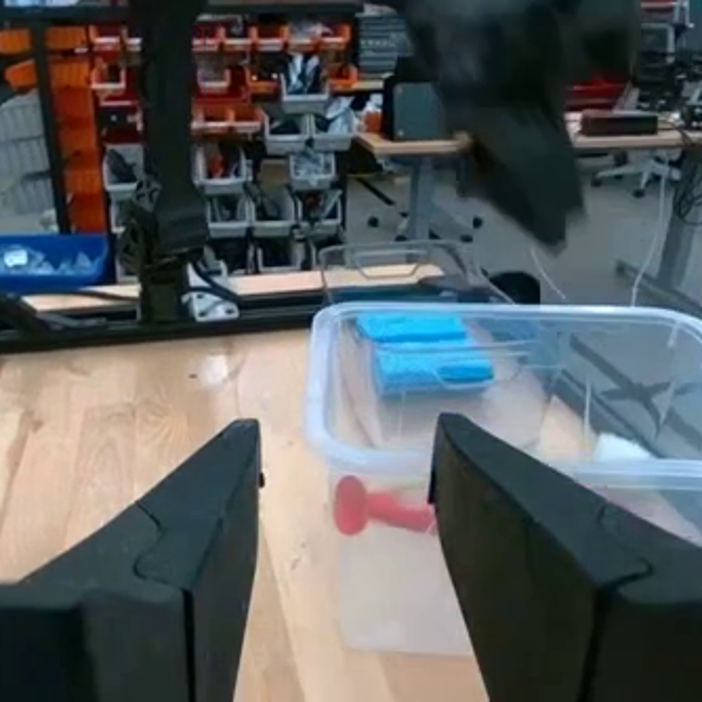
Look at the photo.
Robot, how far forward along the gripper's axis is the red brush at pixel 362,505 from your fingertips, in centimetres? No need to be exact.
About 21 centimetres.
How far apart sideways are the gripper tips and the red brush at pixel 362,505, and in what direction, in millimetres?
Right 35 millimetres.
